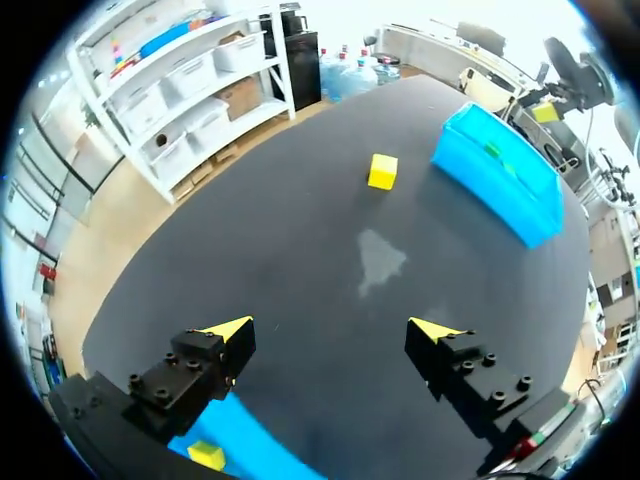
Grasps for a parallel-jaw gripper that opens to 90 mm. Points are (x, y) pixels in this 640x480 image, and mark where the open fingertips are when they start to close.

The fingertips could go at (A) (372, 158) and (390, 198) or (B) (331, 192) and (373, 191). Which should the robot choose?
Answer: A

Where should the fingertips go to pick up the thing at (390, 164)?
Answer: [[361, 171], [400, 180]]

